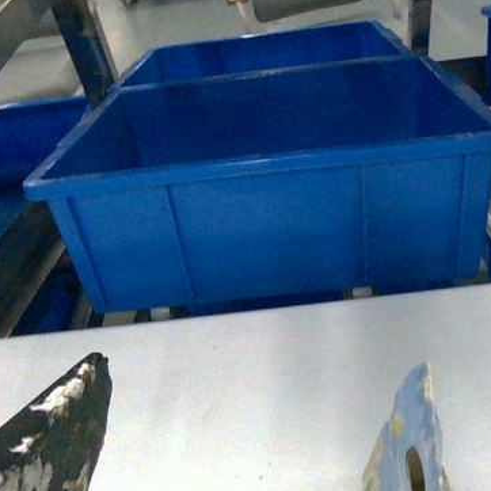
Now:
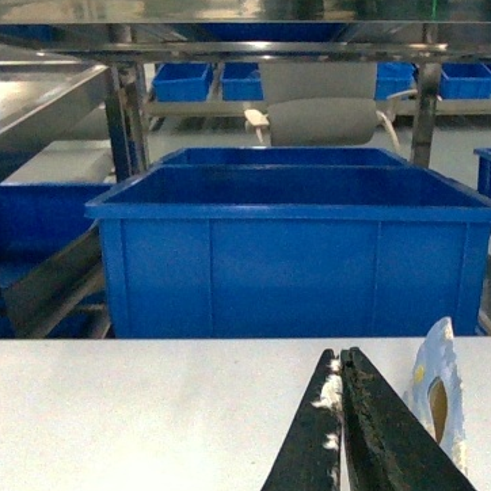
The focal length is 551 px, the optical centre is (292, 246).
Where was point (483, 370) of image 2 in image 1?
[485, 331]
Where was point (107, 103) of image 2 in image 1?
[55, 9]
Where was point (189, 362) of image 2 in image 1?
[165, 352]
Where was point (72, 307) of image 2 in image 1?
[53, 264]
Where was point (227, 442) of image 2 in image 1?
[209, 452]
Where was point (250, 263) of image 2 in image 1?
[221, 224]
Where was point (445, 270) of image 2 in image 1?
[443, 207]
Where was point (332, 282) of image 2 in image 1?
[316, 234]
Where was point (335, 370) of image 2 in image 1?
on the gripper
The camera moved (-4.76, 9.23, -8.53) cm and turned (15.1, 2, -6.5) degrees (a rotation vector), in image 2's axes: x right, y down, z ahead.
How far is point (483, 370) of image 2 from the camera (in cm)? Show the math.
Match in image 1: (485, 331)
Lens distortion: small
Corrected for the turn = (485, 331) rotated by (-15.1, -2, 6.5) degrees = (459, 510)
Parallax in y = 510 - 370 = 140 px
Pixels from centre = 510 - 246 = 264 px
Depth = (focal length * move down - pixels from centre * move ahead) / parallax = (551 * 9.23 - 264 * (-8.53)) / 140 = (5085.73 - (-2251.92)) / 140 = 7337.65 / 140 = 52.4 cm
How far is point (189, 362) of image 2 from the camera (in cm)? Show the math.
Match in image 1: (165, 352)
Lens distortion: small
Corrected for the turn = (165, 352) rotated by (-15.1, -2, 6.5) degrees = (111, 498)
Parallax in y = 498 - 362 = 136 px
Pixels from centre = 498 - 246 = 252 px
Depth = (focal length * move down - pixels from centre * move ahead) / parallax = (551 * 9.23 - 252 * (-8.53)) / 136 = (5085.73 - (-2149.56)) / 136 = 7235.29 / 136 = 53.2 cm
